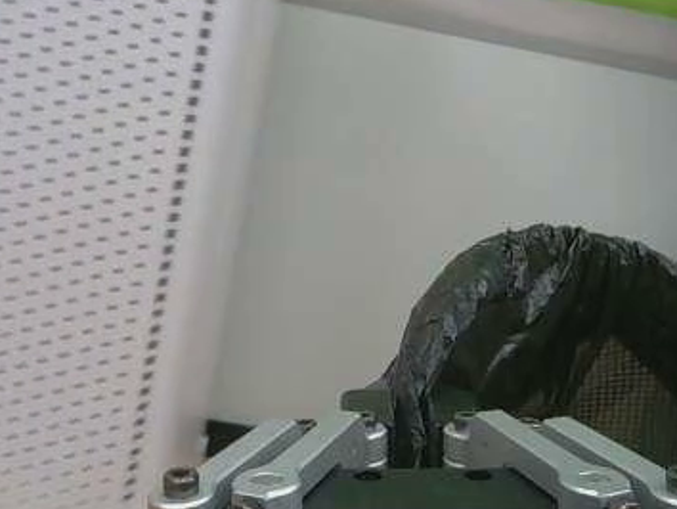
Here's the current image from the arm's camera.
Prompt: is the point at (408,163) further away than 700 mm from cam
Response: Yes

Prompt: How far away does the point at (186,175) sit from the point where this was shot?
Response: 637 mm

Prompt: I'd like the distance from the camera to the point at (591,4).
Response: 1074 mm

